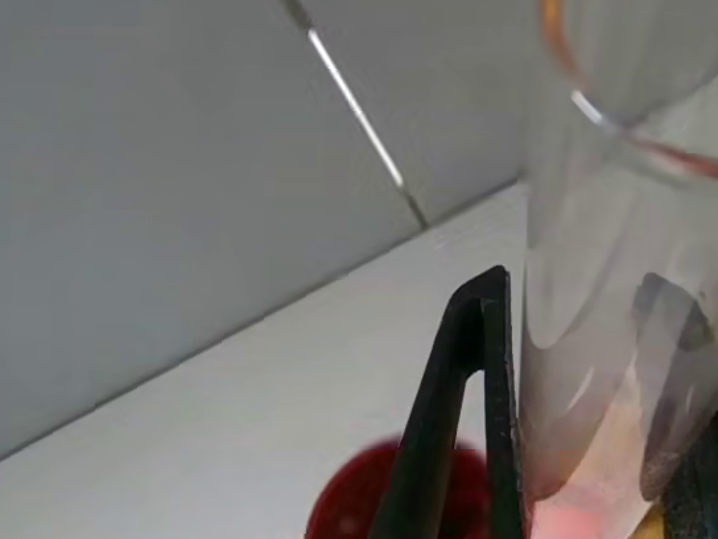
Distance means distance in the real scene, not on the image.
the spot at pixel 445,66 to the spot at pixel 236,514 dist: 245 millimeters.
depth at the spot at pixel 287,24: 364 millimeters.
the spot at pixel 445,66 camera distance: 401 millimeters.
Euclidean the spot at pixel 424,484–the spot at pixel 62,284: 377 millimeters.
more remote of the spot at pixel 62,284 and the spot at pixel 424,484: The spot at pixel 62,284.
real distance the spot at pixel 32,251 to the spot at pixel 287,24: 159 millimeters.
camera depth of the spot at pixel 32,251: 418 millimeters.
